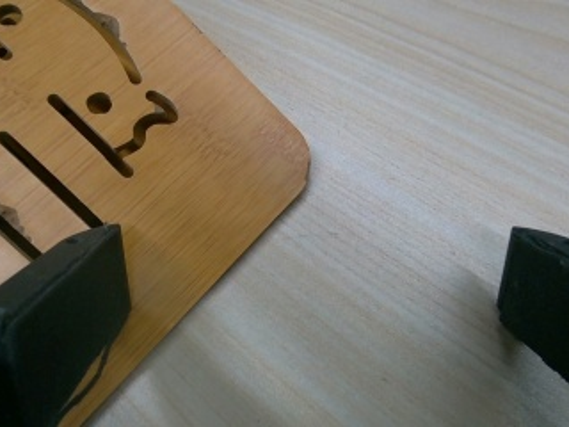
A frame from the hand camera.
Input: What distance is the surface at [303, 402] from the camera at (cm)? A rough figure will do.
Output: 9 centimeters
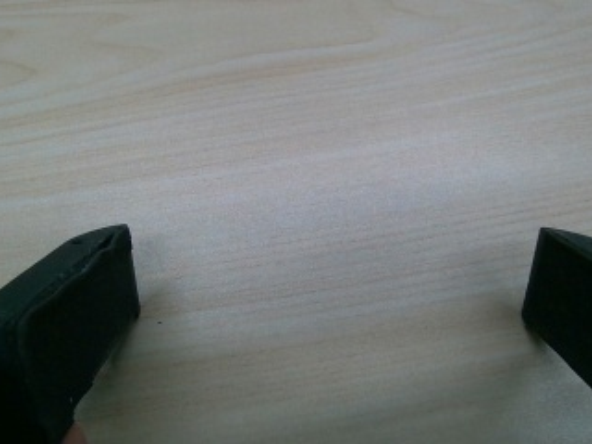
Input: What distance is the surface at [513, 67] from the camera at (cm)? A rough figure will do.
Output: 13 centimeters
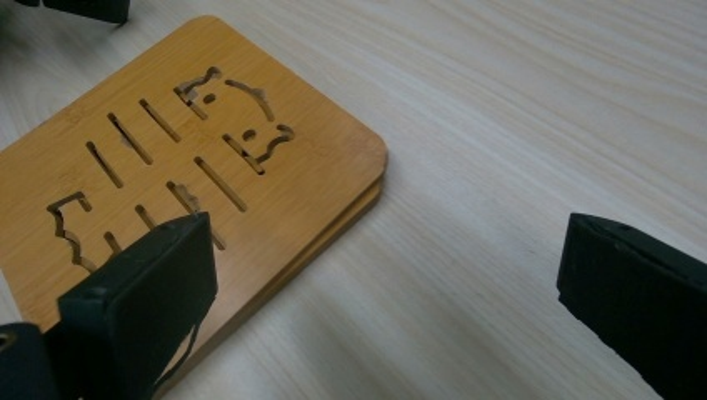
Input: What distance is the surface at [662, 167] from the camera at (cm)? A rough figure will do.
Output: 14 centimeters
